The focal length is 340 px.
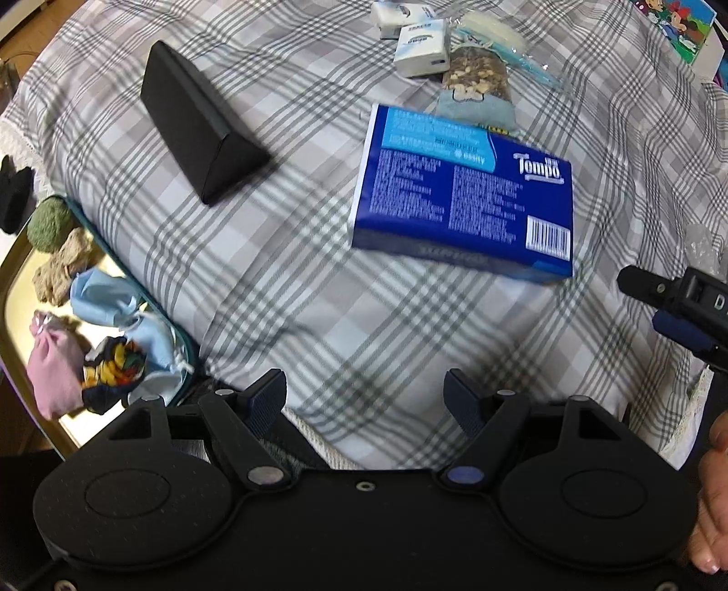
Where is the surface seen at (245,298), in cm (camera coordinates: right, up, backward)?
(-9.0, -0.1, -24.0)

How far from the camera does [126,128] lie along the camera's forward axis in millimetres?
242

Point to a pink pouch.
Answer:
(53,368)

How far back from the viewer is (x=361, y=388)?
24.1 centimetres

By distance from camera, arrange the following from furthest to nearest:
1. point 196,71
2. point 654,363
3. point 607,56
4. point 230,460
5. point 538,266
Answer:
point 607,56 → point 654,363 → point 196,71 → point 538,266 → point 230,460

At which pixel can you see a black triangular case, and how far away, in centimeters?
(200, 137), 20.1 centimeters

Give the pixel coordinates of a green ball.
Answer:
(48,223)

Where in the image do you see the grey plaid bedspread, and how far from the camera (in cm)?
(319, 296), 24.2 cm

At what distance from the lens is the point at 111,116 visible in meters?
0.239

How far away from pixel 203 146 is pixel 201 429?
202 millimetres

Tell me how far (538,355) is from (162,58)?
0.407 m

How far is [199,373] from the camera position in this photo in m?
0.275

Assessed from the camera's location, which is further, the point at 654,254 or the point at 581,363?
the point at 654,254

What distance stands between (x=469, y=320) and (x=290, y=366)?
139 mm

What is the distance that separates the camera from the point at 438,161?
197 millimetres

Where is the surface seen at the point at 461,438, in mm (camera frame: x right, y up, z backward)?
(76, -115, -250)

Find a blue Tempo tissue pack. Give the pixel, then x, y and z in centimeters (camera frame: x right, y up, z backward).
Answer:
(462, 207), at (5.8, 5.4, -19.6)

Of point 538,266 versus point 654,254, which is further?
point 654,254

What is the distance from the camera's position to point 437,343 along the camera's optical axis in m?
0.246

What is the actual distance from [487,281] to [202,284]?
0.725ft

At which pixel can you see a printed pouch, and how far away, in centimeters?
(478, 91), 25.4 centimeters

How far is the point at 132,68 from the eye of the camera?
0.248m

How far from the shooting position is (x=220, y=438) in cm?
6.9
